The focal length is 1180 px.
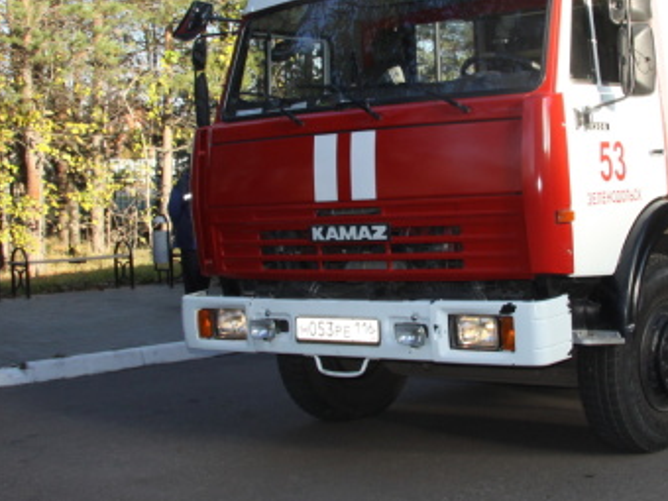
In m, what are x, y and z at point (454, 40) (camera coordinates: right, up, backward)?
(0.61, 1.07, -5.94)

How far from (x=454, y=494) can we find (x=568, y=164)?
68.2 inches

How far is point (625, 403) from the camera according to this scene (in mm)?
5966

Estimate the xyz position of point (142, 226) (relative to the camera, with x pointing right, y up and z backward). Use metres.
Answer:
(-4.05, 0.52, -25.65)

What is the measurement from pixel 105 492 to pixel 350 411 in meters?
1.83

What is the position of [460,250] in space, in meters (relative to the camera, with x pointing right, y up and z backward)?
(0.61, 0.00, -5.71)

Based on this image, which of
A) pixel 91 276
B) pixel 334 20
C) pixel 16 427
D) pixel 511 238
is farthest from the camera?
pixel 91 276

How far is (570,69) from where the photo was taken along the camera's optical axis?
5678 millimetres

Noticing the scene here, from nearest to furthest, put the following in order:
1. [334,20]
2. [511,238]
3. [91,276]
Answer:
[511,238]
[334,20]
[91,276]

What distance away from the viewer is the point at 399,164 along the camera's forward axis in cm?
583

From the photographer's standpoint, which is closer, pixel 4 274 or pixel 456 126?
pixel 456 126

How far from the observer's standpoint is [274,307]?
629 centimetres

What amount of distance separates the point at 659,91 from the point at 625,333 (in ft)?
4.64

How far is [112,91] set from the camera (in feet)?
79.5

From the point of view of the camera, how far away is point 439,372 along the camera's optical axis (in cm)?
615

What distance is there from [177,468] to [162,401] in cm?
211

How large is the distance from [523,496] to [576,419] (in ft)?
5.46

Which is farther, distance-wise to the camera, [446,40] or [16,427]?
[16,427]

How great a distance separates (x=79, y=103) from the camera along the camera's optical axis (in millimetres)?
24216

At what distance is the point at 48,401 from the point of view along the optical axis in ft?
29.5

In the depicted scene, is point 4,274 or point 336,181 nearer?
point 336,181

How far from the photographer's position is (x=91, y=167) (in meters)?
23.9

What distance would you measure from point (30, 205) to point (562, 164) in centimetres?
1832
